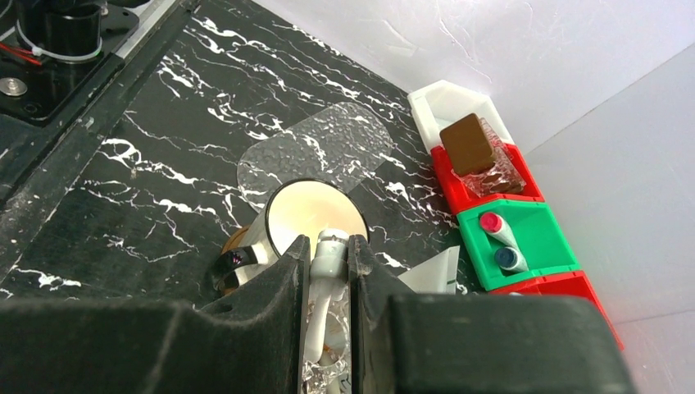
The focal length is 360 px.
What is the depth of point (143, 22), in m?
0.45
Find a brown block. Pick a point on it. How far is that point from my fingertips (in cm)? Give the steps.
Where the fingertips would meet: pixel (329, 242), depth ≈ 14.9 cm
Brown block: pixel (464, 139), depth ≈ 51.2 cm
Ahead = object depth − fingertip depth = 51.2 − 14.9 = 36.3 cm
Right of the fingertips ≈ 17.6 cm
Down from the fingertips ≈ -10.5 cm
Total distance = √(ahead² + right² + down²) = √(36.3² + 17.6² + (-10.5)²) = 41.7 cm
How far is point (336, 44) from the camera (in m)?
0.64
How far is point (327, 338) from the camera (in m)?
0.26
